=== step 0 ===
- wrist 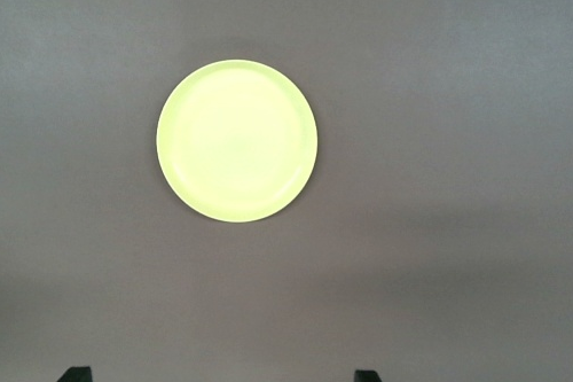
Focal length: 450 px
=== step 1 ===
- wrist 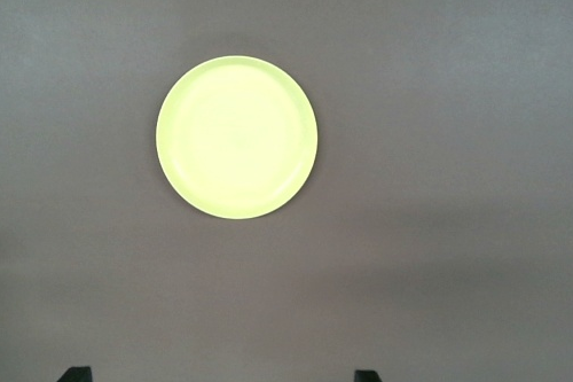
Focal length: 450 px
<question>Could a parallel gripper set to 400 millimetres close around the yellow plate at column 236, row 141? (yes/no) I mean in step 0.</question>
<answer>yes</answer>
